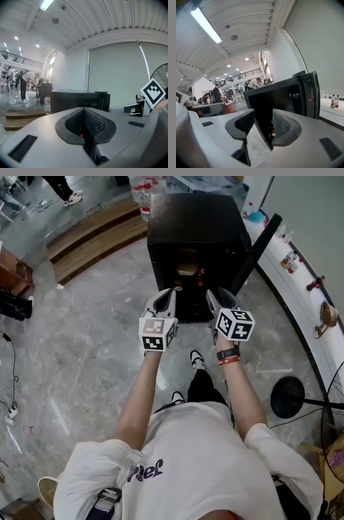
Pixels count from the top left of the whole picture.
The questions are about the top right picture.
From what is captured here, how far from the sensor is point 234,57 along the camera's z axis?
2214 mm

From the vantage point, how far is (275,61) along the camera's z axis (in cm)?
220.9

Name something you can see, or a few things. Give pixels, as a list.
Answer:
- long tube light (205, 26)

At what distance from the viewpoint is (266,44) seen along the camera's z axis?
2300 mm

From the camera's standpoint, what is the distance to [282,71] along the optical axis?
195.6cm

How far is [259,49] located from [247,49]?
592mm

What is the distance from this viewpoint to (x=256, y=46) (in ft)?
7.425

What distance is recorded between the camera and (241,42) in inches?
70.19

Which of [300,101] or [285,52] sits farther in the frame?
[285,52]

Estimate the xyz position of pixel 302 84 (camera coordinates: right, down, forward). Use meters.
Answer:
(0.208, 0.004, 0.194)

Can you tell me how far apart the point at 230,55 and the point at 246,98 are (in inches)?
110.02

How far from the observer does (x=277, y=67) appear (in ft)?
7.399

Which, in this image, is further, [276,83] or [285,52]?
[285,52]

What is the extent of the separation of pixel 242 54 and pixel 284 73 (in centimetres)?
219.9

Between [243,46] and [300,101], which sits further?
[243,46]

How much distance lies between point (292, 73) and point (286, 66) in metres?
0.343

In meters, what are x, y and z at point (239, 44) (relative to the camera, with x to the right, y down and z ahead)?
(-0.972, -1.816, 1.879)

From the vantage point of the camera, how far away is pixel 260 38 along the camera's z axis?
1.870 meters
